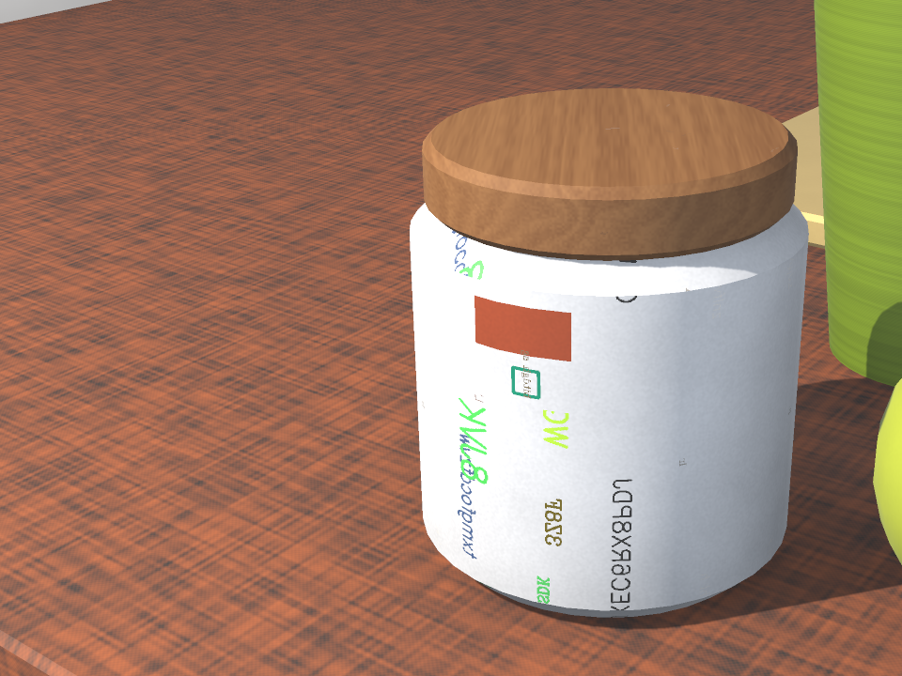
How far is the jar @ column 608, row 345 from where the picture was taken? 27.1 centimetres
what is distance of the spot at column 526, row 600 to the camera 30.2 centimetres
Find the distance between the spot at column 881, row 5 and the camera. 35.4 centimetres
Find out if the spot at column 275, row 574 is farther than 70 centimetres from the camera nope
